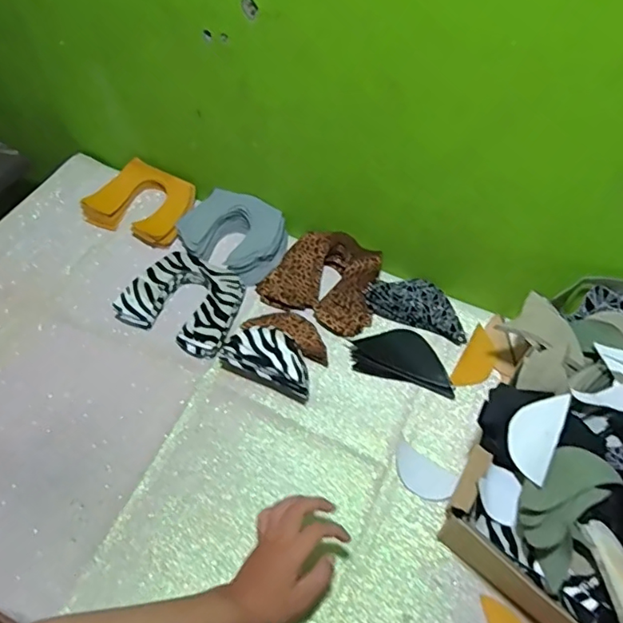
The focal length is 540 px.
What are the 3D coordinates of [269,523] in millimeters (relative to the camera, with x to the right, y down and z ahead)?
(-42, 213, 548)

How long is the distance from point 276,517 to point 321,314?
0.968ft

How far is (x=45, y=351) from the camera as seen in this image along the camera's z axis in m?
0.726

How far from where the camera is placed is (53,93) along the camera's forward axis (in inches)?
34.38

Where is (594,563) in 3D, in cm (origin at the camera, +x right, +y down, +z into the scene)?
(24.4, 21.7, 47.0)

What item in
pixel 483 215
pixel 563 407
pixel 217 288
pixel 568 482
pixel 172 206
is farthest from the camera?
pixel 172 206

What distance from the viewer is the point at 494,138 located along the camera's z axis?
60.3 cm

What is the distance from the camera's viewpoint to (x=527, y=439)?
0.550 metres

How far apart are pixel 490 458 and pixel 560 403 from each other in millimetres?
94

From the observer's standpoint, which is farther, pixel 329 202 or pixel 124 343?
pixel 329 202

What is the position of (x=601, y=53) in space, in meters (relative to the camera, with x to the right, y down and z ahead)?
(0.261, -0.232, 0.490)

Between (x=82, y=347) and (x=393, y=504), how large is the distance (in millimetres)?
449

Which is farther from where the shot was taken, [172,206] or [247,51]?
[172,206]

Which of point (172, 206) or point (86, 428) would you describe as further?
point (172, 206)

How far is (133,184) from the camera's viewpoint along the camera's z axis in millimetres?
880

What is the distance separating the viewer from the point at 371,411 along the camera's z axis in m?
0.700

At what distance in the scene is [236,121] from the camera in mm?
751

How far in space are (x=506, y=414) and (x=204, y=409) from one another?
35.9 centimetres

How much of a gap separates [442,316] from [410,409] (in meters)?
0.144

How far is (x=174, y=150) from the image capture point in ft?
2.742

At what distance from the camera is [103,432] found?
2.196ft

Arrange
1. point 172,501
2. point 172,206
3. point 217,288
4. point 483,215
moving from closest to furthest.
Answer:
point 172,501
point 483,215
point 217,288
point 172,206

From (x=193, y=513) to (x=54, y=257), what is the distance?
0.443m
